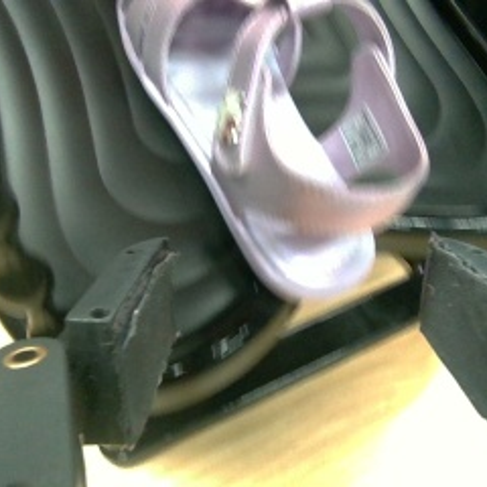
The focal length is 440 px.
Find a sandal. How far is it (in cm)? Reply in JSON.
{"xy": [307, 189], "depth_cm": 12.2}
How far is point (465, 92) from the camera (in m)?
0.239
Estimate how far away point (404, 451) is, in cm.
23.5
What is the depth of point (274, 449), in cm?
23.6
